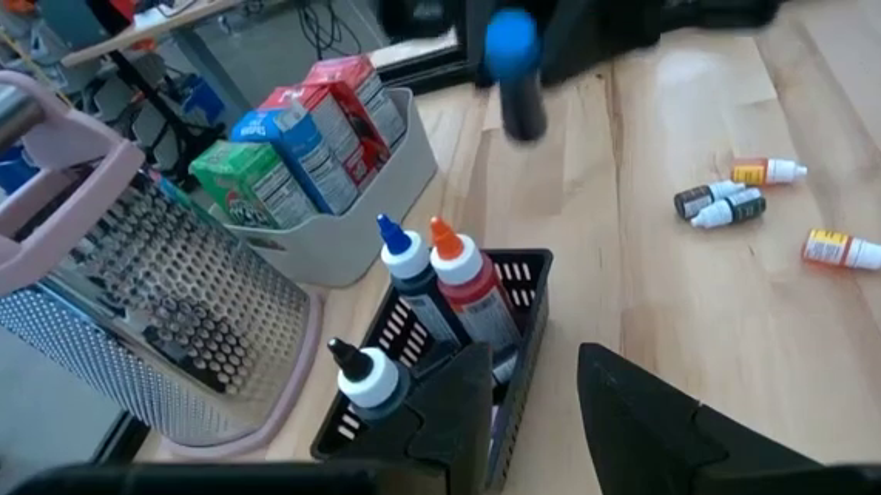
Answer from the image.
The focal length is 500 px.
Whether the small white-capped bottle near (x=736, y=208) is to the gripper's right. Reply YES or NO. YES
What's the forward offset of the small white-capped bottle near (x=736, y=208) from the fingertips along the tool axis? Moving straight along its axis, the tool tip reaches the level of the small white-capped bottle near (x=736, y=208) after 25 cm.
